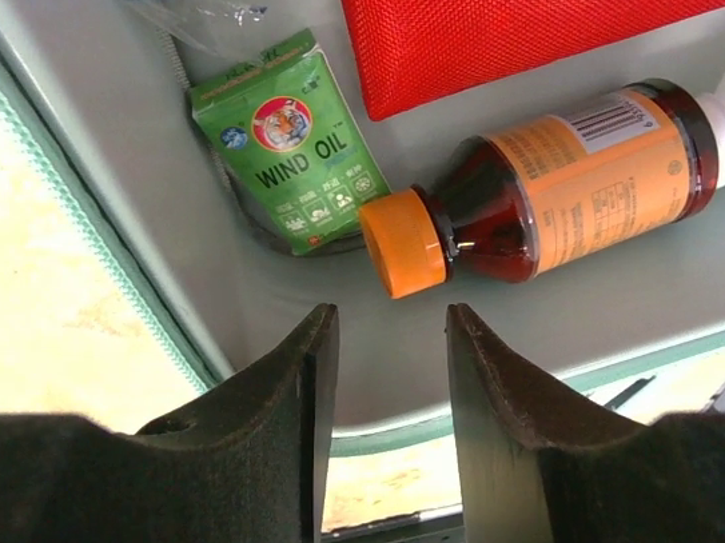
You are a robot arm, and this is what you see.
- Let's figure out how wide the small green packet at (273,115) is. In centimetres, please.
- Just about 3 cm.
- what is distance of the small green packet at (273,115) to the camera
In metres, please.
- The camera is 0.15 m from the small green packet at (273,115).
